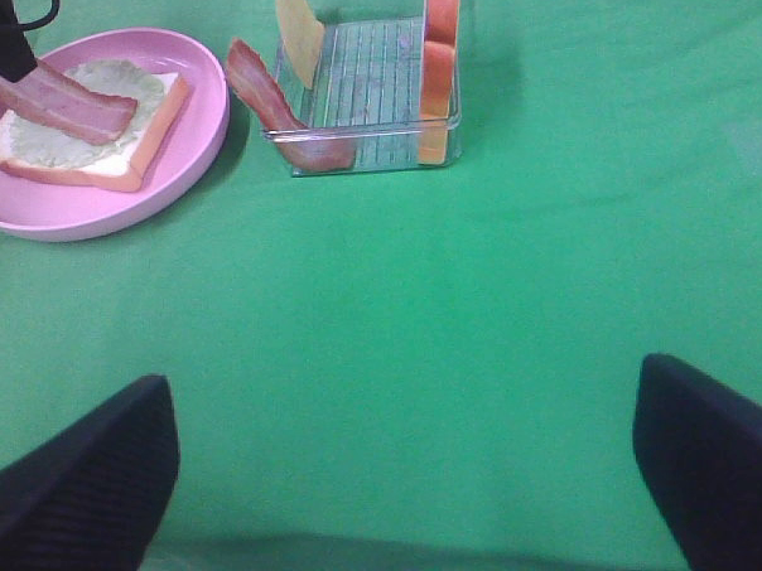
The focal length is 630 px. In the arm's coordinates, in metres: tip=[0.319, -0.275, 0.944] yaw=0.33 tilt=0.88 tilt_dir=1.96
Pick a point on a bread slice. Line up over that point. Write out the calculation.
Bread slice: pixel (33, 151)
Spot straight below the gripper: (413, 527)
Error right in the picture ≈ -0.260 m
Error up in the picture ≈ 0.244 m
Picture right, in the arm's axes = (cos(yaw), sin(yaw)) = (cos(0.33), sin(0.33)) = (0.946, 0.324)
Picture up, in the arm's axes = (-sin(yaw), cos(yaw)) = (-0.324, 0.946)
Move = error right × picture right + error up × picture up = -0.260 × (0.946, 0.324) + 0.244 × (-0.324, 0.946) = (-0.325, 0.147) m
Goal = tip + move = (0.319, -0.275) + (-0.325, 0.147) = (-0.006, -0.128) m
Distance to move = √((-0.325)² + 0.147²) = 0.357 m
Lined up before the move (within 0.02 m)? 0.357 ≥ 0.02, so no
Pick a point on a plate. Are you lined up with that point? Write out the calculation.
Plate: pixel (33, 211)
Spot straight below the gripper: (413, 527)
Error right in the picture ≈ -0.262 m
Error up in the picture ≈ 0.209 m
Picture right, in the arm's axes = (cos(yaw), sin(yaw)) = (cos(0.33), sin(0.33)) = (0.946, 0.324)
Picture up, in the arm's axes = (-sin(yaw), cos(yaw)) = (-0.324, 0.946)
Move = error right × picture right + error up × picture up = -0.262 × (0.946, 0.324) + 0.209 × (-0.324, 0.946) = (-0.316, 0.113) m
Goal = tip + move = (0.319, -0.275) + (-0.316, 0.113) = (0.003, -0.162) m
Distance to move = √((-0.316)² + 0.113²) = 0.336 m
Lined up (within 0.02 m)? 0.336 ≥ 0.02, so no
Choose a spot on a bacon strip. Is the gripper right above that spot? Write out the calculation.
Bacon strip: pixel (47, 97)
Spot straight below the gripper: (413, 527)
Error right in the picture ≈ -0.241 m
Error up in the picture ≈ 0.266 m
Picture right, in the arm's axes = (cos(yaw), sin(yaw)) = (cos(0.33), sin(0.33)) = (0.946, 0.324)
Picture up, in the arm's axes = (-sin(yaw), cos(yaw)) = (-0.324, 0.946)
Move = error right × picture right + error up × picture up = -0.241 × (0.946, 0.324) + 0.266 × (-0.324, 0.946) = (-0.314, 0.174) m
Goal = tip + move = (0.319, -0.275) + (-0.314, 0.174) = (0.005, -0.101) m
Distance to move = √((-0.314)² + 0.174²) = 0.359 m
Lined up (within 0.02 m)? 0.359 ≥ 0.02, so no
